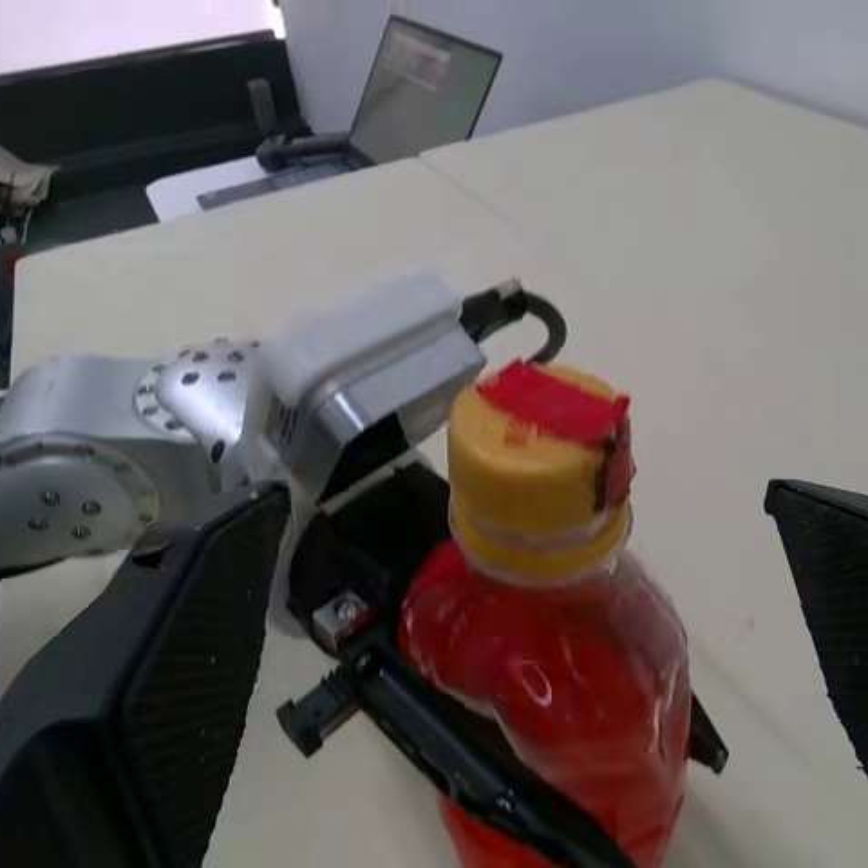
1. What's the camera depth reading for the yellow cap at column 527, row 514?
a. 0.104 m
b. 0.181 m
a.
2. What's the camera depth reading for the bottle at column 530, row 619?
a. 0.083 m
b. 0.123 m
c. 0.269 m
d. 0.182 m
b.
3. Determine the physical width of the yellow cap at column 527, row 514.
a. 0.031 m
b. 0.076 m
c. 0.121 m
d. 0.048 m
a.
